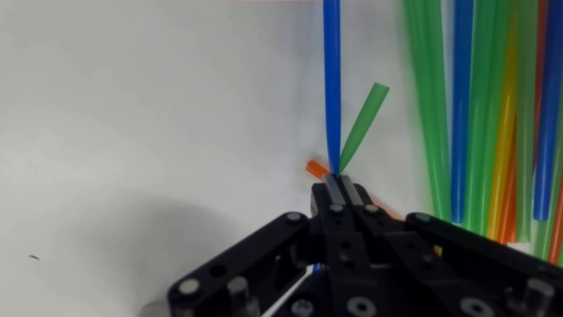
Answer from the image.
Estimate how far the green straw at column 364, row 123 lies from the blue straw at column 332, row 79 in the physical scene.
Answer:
0.034 meters
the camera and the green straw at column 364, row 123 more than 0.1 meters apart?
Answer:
yes
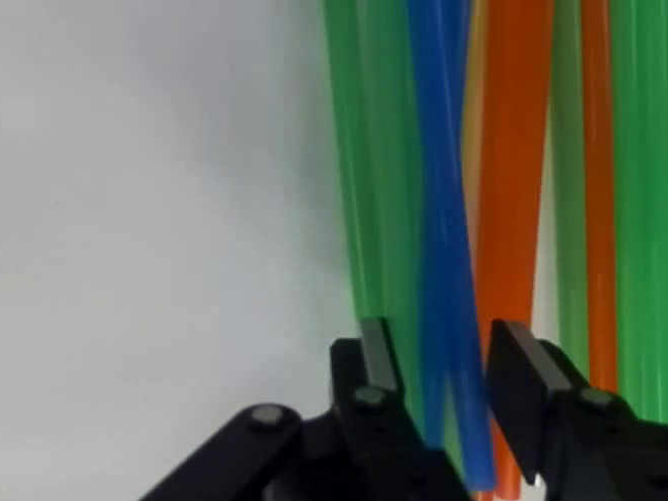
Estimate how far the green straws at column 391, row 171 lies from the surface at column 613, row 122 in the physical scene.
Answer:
0.066 meters
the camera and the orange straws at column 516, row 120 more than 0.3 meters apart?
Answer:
no
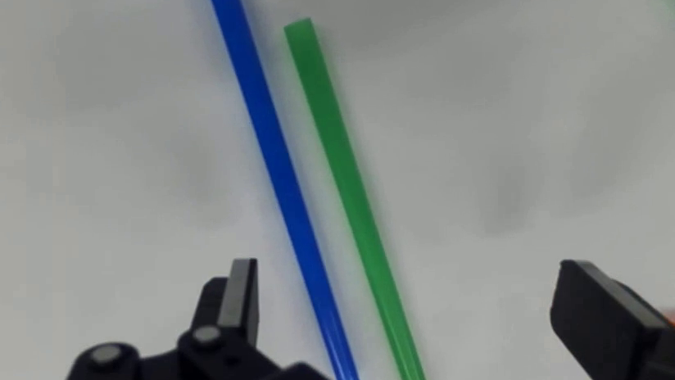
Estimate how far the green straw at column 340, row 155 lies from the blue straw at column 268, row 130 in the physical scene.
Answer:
0.023 meters
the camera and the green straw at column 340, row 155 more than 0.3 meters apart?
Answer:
no
